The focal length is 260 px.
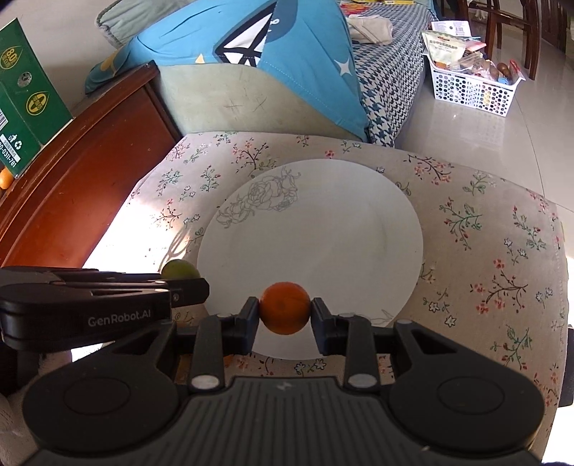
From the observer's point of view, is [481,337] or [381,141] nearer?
[481,337]

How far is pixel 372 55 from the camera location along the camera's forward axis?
41.3 centimetres

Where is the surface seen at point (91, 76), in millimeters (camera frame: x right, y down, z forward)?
(-462, -397, 428)

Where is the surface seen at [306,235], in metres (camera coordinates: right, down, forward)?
(0.022, -0.005, 0.248)

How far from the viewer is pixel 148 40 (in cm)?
28.8

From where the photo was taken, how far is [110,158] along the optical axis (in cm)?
34.1

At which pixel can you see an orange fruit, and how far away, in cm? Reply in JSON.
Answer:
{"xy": [285, 312], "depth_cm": 12.9}

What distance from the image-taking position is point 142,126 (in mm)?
372

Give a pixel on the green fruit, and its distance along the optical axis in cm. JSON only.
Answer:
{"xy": [179, 269], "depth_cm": 18.8}

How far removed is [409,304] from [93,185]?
1.424 ft

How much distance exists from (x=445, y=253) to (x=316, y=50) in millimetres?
239

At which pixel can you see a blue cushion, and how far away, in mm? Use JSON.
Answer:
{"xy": [287, 64], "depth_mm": 252}

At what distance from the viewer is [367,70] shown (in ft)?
1.22

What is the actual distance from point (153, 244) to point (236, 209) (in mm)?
123

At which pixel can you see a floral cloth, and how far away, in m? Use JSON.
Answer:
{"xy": [484, 251], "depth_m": 0.190}

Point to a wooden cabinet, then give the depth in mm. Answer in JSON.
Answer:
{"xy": [71, 186], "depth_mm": 295}

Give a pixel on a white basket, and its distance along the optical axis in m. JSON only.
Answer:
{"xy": [473, 86], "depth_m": 0.713}

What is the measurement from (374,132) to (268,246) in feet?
0.80

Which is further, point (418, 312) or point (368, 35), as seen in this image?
point (368, 35)

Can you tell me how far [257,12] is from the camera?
20.9cm

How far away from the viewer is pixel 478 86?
2.298 feet

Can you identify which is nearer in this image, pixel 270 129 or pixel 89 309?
pixel 89 309

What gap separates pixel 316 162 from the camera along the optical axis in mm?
282
